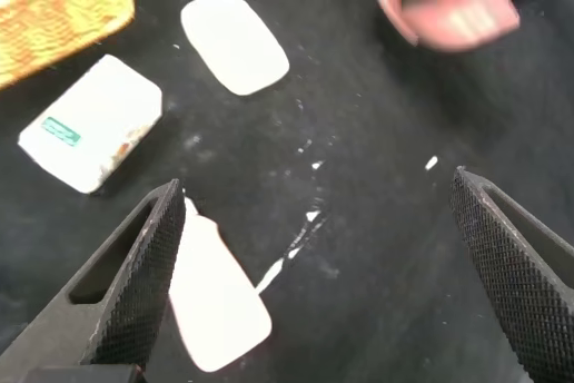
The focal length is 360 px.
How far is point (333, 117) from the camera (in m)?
0.332
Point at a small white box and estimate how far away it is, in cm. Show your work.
Location: (86, 133)
Endpoints: (49, 172), (137, 73)
Size in pixels = sqrt((137 - 49)^2 + (172 - 73)^2) = 132 px
Physical size ≈ 8.4 cm
Distance from the camera = focal length * physical size / size in pixels = 360 * 8.4 / 132 = 22.9 cm
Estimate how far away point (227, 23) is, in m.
0.307
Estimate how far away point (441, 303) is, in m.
0.315
